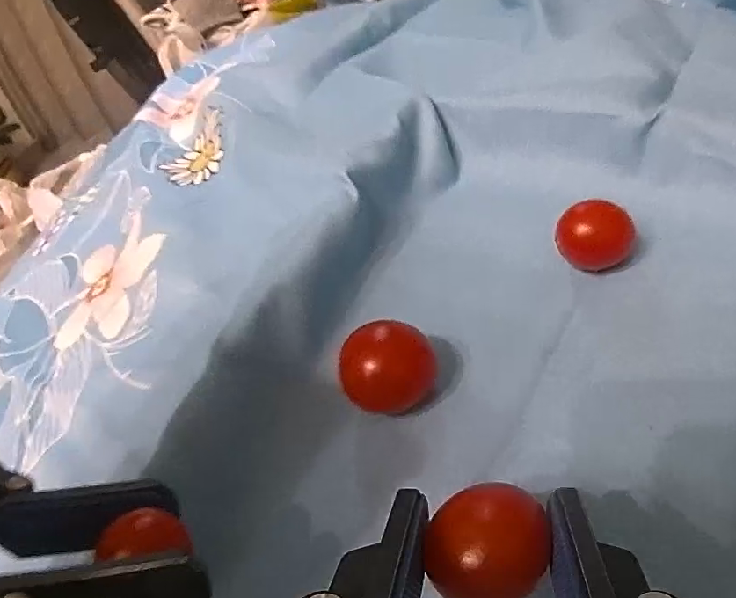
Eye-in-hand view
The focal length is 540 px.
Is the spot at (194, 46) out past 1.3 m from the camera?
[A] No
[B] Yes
[A] No
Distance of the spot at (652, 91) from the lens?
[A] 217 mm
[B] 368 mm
[A] 217 mm
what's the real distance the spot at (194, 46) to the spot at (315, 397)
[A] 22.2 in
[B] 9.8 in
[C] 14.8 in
[A] 22.2 in
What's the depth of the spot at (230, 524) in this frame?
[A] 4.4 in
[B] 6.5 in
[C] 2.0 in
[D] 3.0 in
[B] 6.5 in
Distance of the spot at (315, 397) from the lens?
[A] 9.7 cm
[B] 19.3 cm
[B] 19.3 cm
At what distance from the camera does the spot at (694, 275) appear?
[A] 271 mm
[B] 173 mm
[B] 173 mm
